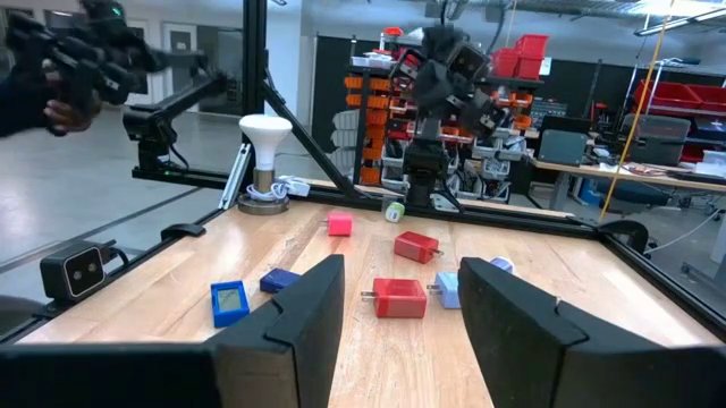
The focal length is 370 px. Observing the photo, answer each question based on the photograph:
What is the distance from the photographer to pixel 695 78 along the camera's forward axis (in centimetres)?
390.5

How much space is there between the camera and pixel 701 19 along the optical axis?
389.0cm

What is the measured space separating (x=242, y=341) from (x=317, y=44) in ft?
15.82

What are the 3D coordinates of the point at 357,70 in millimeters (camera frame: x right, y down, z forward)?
(-56, -968, 2615)

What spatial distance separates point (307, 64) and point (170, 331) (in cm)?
477.9

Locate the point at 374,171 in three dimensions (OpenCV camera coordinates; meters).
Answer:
(0.069, -0.262, 2.764)

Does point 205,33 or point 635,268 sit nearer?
point 635,268

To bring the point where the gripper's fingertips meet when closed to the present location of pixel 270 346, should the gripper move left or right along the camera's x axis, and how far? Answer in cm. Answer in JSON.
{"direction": "left", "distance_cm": 2.5}

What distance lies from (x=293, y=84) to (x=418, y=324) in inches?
189.16

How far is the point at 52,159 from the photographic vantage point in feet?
12.90

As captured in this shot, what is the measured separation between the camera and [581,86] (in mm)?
4580

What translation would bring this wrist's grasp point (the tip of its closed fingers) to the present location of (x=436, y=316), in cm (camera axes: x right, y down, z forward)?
(7.1, 10.9, 31.6)

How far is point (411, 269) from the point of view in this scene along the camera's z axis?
0.54m

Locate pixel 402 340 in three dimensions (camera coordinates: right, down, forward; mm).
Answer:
(38, 138, 379)

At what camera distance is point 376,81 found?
2572mm

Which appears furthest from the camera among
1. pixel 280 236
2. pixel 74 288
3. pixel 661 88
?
pixel 661 88

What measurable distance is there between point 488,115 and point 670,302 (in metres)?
0.37

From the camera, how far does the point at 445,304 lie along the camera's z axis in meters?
0.44

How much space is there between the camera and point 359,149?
108.12 inches

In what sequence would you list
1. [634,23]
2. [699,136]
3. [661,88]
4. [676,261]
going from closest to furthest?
[676,261]
[699,136]
[661,88]
[634,23]

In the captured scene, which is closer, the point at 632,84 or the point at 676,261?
the point at 676,261

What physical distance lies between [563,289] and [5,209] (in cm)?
360.7

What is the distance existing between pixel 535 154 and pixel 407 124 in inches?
33.46

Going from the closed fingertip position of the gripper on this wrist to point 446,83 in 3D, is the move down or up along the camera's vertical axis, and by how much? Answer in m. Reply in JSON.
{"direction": "up", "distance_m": 0.192}

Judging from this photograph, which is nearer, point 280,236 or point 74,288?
point 74,288

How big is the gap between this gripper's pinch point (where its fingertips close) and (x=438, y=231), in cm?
59.3

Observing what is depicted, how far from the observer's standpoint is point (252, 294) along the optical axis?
43.1 centimetres
